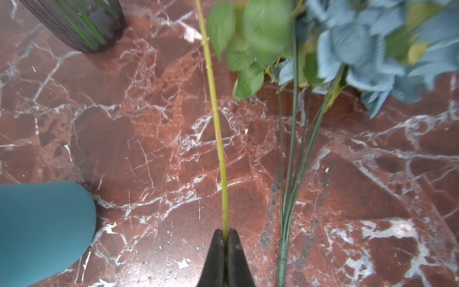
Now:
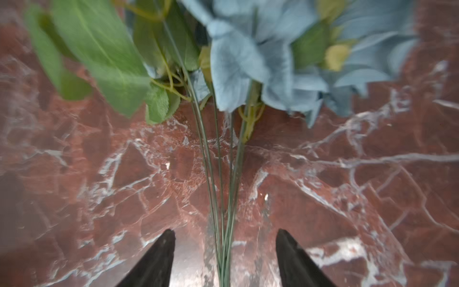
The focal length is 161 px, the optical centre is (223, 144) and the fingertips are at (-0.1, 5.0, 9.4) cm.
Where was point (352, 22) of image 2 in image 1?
[426, 32]
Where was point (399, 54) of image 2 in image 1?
out of view
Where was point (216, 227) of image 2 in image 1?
[282, 186]
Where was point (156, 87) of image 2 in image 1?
[256, 68]
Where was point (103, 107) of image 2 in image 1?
[201, 81]
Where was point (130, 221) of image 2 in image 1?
[209, 169]
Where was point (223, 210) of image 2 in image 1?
[290, 173]
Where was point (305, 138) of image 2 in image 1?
[366, 128]
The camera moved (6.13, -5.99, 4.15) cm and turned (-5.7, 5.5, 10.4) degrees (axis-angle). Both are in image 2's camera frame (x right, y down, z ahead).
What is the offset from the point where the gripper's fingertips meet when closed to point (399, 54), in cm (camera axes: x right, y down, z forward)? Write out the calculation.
In image 1: out of view, so can't triangulate
Depth ≈ 8.9 cm
Right of the camera ≈ 9.7 cm
Down from the camera ≈ -4.7 cm
Offset = (right, down, depth) - fingertips = (9.7, -4.7, 8.9) - (-0.1, 5.0, 9.4) = (9.8, -9.7, -0.5) cm
Between the fingers? no
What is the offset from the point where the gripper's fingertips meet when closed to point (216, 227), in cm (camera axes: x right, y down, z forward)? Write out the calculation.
In image 1: (282, 186)
Lens distortion: small
Corrected for the turn = (282, 186) rotated by (5.7, -5.5, -10.4) degrees = (269, 159)
Parallax in y = 159 - 227 = -68 px
Pixels from centre = 159 - 144 = 15 px
Depth = (focal length · move down - pixels from centre · move ahead) / parallax = (161 · (-5.99) - 15 · 4.15) / (-68) = (-964.39 - 62.25) / (-68) = -1026.64 / (-68) = 15.1 cm
Right of the camera ≈ -0.6 cm
Down from the camera ≈ 7.3 cm
Offset = (right, down, depth) - fingertips = (-0.6, 7.3, 15.1) - (-0.1, 5.0, 9.4) = (-0.5, 2.3, 5.7) cm
Between the fingers? no
